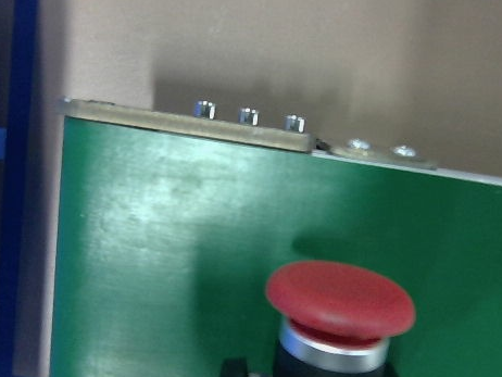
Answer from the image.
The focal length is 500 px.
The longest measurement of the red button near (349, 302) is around 41 mm.
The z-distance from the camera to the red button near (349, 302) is 135 mm.
